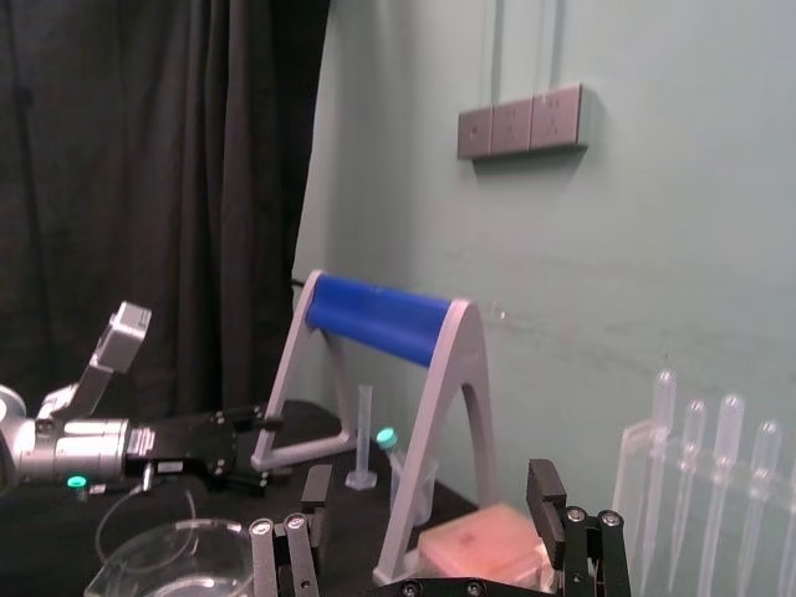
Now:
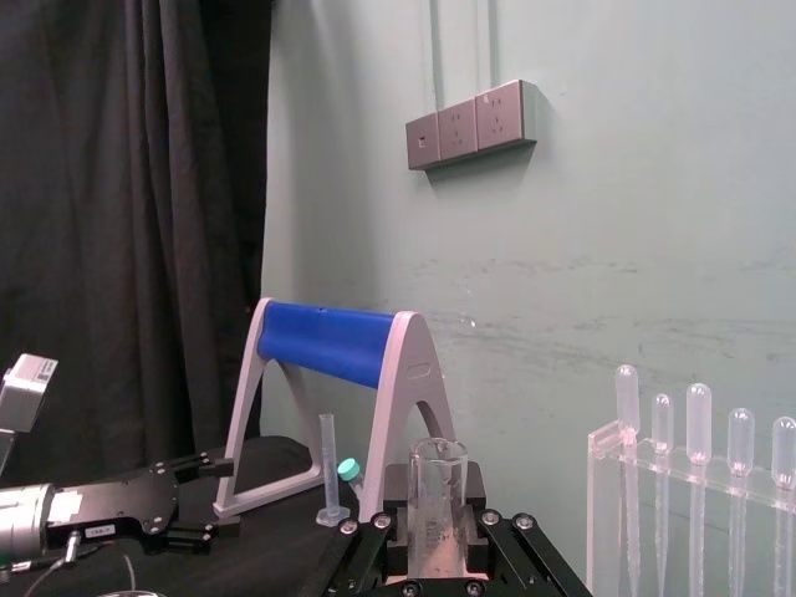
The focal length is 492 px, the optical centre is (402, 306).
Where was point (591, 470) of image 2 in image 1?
[622, 462]
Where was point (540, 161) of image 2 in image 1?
[590, 165]
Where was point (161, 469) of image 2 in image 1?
[220, 418]
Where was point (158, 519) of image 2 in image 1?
[221, 462]
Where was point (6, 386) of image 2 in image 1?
[113, 329]
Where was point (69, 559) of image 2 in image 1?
[145, 488]
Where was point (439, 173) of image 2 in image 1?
[487, 165]
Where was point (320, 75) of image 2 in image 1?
[375, 53]
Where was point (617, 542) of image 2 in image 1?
[634, 529]
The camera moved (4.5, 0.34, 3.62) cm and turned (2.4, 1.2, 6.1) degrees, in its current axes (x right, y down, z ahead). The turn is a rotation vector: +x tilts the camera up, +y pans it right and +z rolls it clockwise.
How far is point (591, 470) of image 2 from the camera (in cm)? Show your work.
In image 1: (622, 462)
Lens distortion: small
Without the rotation = (622, 462) rotated by (-2.4, -1.2, -6.1) degrees = (629, 459)
Parallax in x = 629 − 591 = 38 px
Pixels from centre = 629 − 402 = 227 px
Depth = (focal length × move right − pixels from centre × move ahead) / parallax = (492 × 4.5 − 227 × 3.62) / 38 = (2214 − 821.74) / 38 = 1392.26 / 38 = 36.6 cm
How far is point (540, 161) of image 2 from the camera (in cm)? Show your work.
In image 1: (590, 165)
Lens distortion: small
Without the rotation = (590, 165) rotated by (-2.4, -1.2, -6.1) degrees = (562, 170)
Parallax in x = 562 − 540 = 22 px
Pixels from centre = 562 − 402 = 160 px
Depth = (focal length × move right − pixels from centre × move ahead) / parallax = (492 × 4.5 − 160 × 3.62) / 22 = (2214 − 579.2) / 22 = 1634.8 / 22 = 74.3 cm
